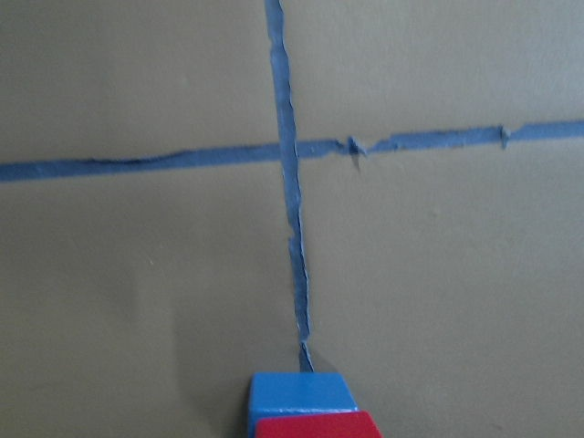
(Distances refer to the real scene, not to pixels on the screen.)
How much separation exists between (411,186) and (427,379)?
11.0 centimetres

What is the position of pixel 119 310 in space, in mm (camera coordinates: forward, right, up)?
(230, -94, -49)

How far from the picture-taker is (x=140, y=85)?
23.2cm

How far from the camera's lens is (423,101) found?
24.2 centimetres

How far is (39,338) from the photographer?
0.227m

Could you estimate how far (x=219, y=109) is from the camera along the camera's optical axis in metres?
0.235

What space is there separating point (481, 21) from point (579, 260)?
0.151 metres

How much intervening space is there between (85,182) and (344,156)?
0.143 m

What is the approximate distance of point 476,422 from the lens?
242 millimetres

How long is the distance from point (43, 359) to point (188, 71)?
175 millimetres

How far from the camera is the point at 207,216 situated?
9.21 inches

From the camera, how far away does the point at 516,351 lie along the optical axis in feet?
0.800

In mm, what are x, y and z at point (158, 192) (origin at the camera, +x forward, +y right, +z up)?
(232, -73, 16)

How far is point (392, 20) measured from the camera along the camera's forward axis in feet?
0.791

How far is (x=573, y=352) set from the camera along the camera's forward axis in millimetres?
246

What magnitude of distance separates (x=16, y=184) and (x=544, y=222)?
296 millimetres

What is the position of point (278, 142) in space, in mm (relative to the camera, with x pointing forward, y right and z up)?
(237, -7, 44)

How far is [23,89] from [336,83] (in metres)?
0.171
